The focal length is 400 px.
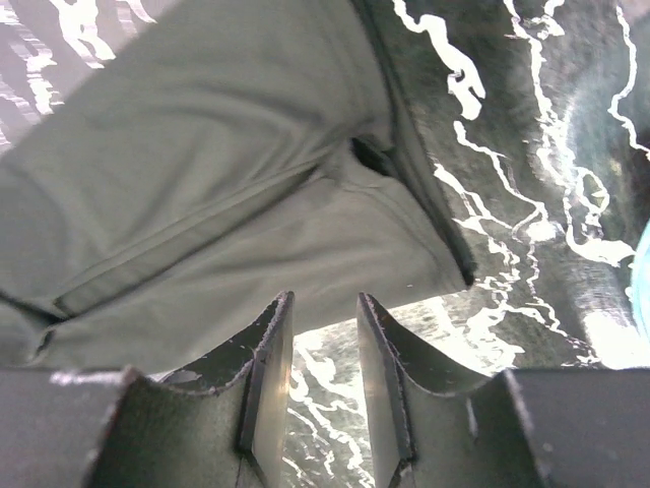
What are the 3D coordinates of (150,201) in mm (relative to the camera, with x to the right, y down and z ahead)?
(-131, -34, 291)

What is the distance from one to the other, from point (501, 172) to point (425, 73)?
2.56 inches

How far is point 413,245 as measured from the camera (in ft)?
0.795

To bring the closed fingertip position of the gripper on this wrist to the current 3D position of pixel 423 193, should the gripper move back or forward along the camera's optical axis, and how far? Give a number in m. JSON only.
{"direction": "forward", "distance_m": 0.078}

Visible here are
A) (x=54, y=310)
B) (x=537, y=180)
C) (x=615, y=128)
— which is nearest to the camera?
(x=615, y=128)

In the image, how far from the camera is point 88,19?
232mm

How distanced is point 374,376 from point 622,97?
176 mm

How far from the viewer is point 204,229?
0.952 ft

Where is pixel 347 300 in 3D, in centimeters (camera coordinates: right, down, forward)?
(1.3, 3.7, 28.3)

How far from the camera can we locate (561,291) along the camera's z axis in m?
0.235

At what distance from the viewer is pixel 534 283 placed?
237 mm

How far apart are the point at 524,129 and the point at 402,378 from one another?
0.171 metres

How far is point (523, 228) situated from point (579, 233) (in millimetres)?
28

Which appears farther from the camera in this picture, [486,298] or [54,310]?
[54,310]

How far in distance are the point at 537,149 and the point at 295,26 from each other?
0.138m

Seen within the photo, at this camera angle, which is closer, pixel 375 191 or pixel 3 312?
pixel 375 191

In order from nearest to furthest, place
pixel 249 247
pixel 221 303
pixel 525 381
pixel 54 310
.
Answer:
pixel 525 381, pixel 249 247, pixel 221 303, pixel 54 310

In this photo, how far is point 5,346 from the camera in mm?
479

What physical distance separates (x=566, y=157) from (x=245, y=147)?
0.178 m

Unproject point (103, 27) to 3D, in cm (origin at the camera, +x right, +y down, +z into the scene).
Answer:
(-13.4, -13.0, 23.2)

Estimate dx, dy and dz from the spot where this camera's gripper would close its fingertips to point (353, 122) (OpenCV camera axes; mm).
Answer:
(15, -87, 66)

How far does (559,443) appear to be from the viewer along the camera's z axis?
3.0 cm

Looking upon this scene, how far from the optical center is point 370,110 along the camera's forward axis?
209mm

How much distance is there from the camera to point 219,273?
1.016 feet

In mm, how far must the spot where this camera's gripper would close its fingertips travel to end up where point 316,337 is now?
174

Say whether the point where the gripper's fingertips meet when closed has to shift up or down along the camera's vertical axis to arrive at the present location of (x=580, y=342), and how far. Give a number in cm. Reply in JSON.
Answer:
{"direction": "down", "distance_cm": 4.0}

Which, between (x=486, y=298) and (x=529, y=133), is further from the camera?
(x=486, y=298)
